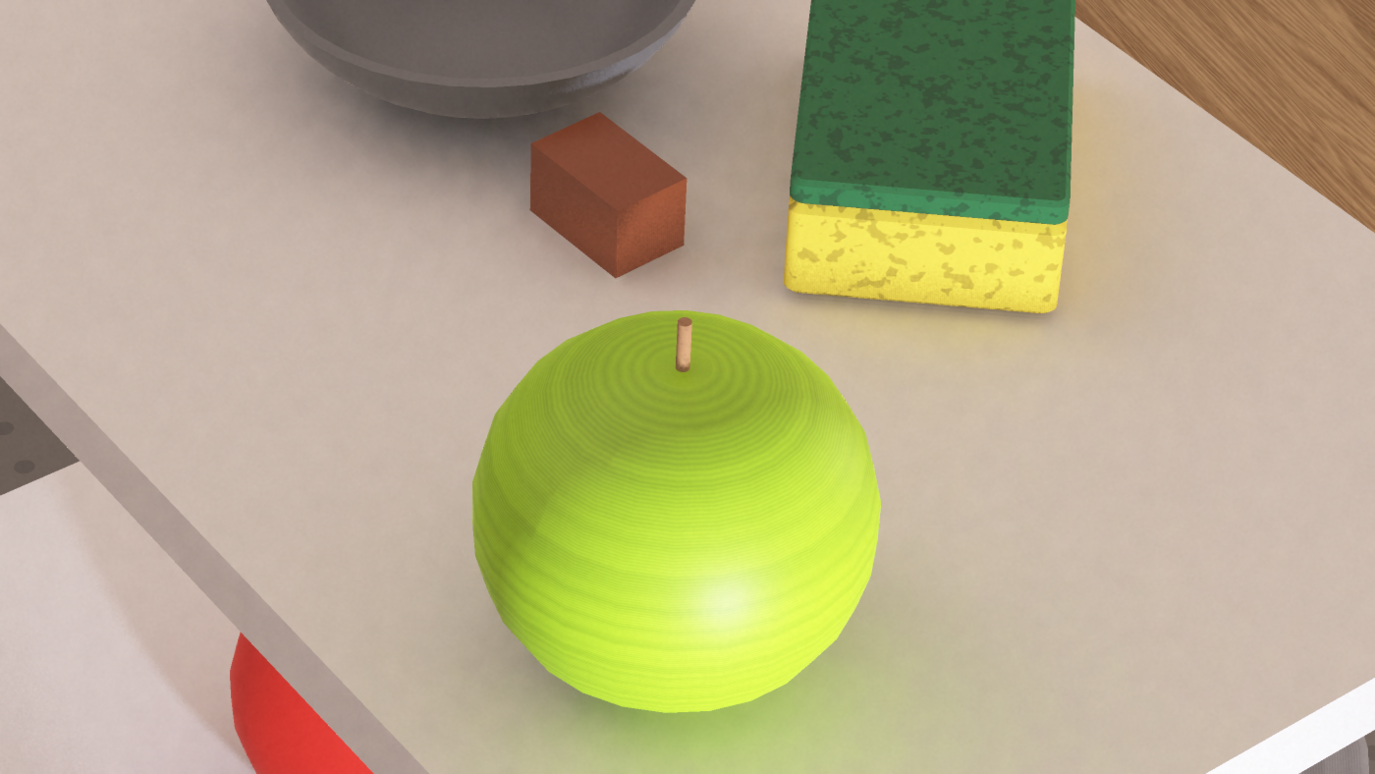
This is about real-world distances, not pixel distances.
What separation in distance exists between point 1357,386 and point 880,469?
0.10m

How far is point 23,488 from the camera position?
3.490ft

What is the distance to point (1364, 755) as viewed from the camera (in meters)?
1.60

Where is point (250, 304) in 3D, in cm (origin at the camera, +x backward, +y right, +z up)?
(-78.7, -8.8, 1.6)

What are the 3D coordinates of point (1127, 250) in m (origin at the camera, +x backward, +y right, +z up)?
(-0.811, 0.091, 0.028)

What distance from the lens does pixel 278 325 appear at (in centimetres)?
78.2

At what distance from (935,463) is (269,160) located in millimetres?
163

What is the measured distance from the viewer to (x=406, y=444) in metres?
0.76

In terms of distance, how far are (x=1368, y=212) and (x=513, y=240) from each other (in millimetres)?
2384

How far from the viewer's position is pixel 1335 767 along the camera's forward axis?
1603 mm

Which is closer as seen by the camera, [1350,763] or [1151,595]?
[1151,595]

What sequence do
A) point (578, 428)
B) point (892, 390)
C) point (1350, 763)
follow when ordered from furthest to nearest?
point (1350, 763) → point (892, 390) → point (578, 428)

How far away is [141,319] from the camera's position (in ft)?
2.57

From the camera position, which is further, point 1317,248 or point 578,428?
point 1317,248

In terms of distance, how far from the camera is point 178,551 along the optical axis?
2.454 feet

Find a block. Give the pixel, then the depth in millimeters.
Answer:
[608,194], 790 millimeters

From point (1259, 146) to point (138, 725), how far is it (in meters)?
2.28

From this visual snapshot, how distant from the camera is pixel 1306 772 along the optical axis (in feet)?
5.28
